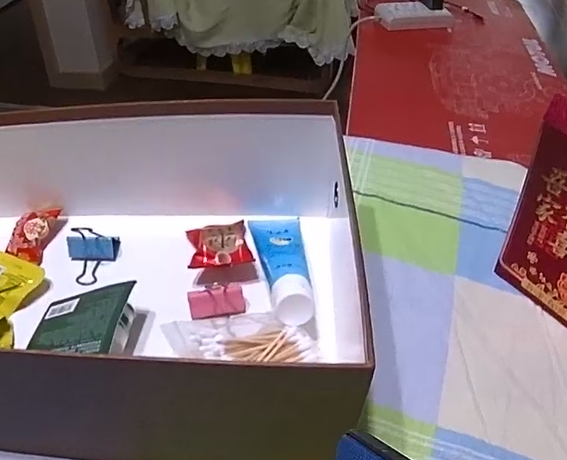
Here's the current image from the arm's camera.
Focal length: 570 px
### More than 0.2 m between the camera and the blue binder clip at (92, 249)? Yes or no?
yes

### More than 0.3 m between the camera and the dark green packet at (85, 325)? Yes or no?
yes

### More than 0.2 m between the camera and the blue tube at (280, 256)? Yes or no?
yes

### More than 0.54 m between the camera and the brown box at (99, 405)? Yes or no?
no

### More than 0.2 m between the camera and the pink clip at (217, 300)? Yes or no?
yes

